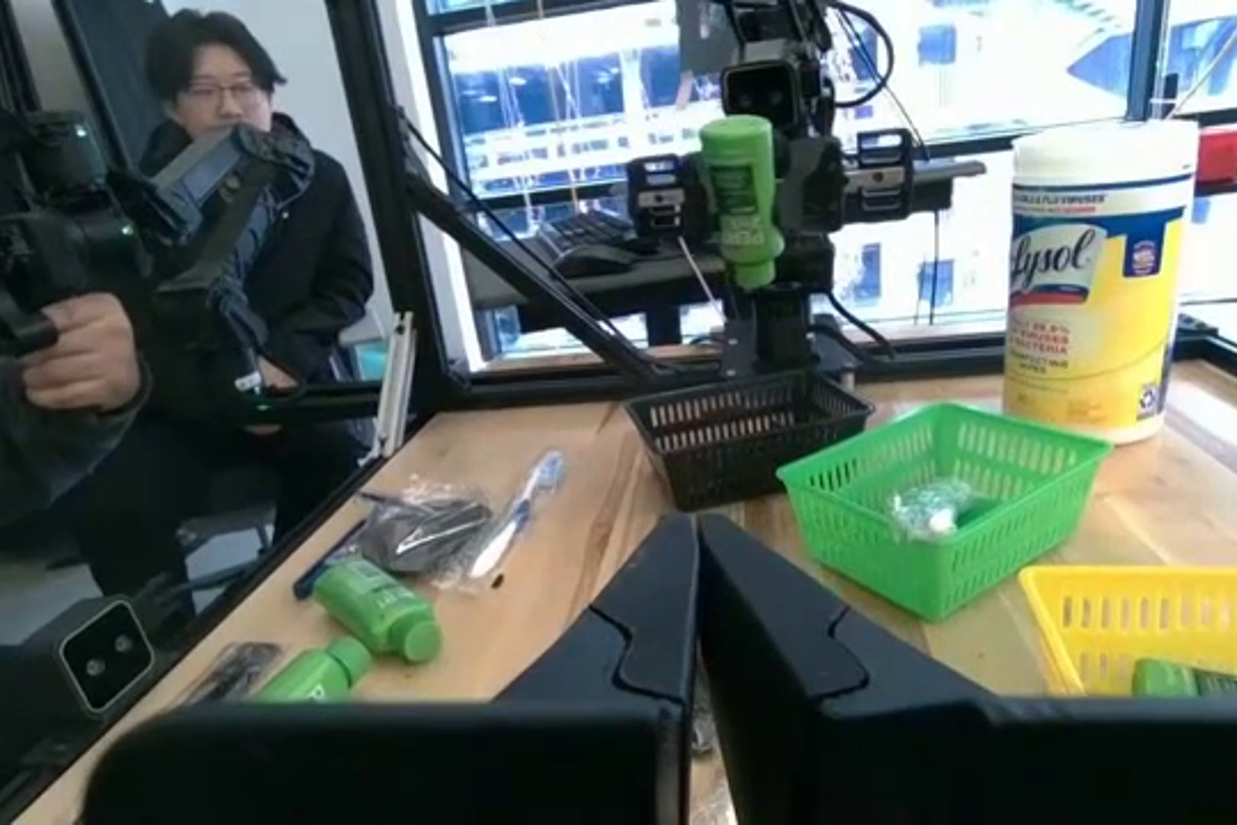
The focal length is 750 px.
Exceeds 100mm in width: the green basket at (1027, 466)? yes
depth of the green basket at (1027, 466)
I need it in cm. around 43.5cm
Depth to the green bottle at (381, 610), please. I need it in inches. around 15.5in
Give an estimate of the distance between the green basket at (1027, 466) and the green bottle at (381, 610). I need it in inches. around 14.7in
